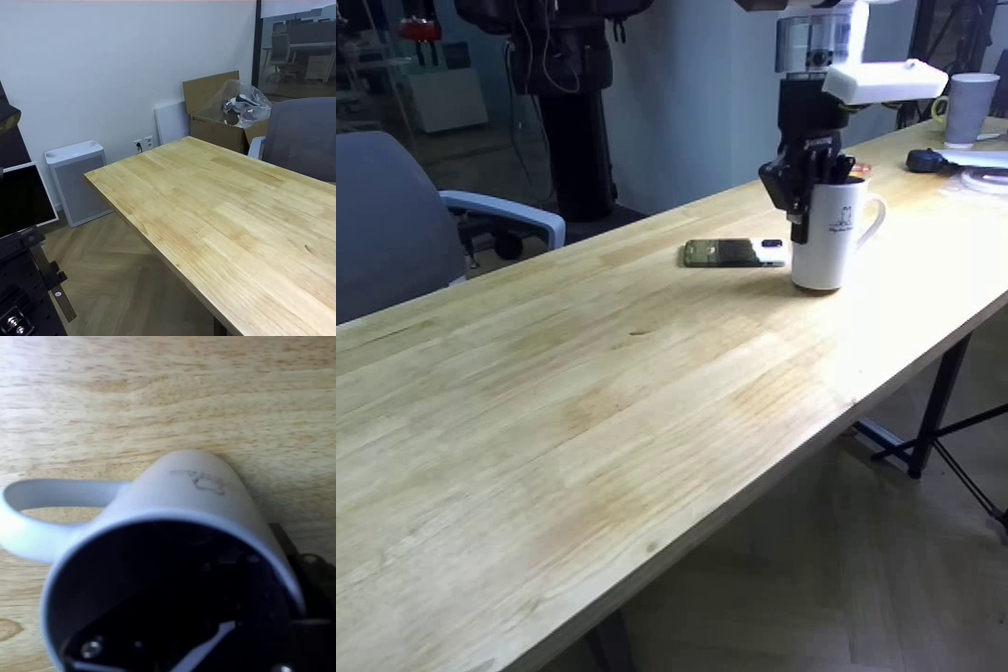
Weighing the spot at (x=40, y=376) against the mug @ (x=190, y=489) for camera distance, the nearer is the mug @ (x=190, y=489).
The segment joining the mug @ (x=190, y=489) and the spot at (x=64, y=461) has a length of 139 millimeters.
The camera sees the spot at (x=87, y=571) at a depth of 135 millimeters.
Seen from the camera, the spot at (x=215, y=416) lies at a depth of 220 millimeters.
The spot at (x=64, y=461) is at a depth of 227 millimeters.
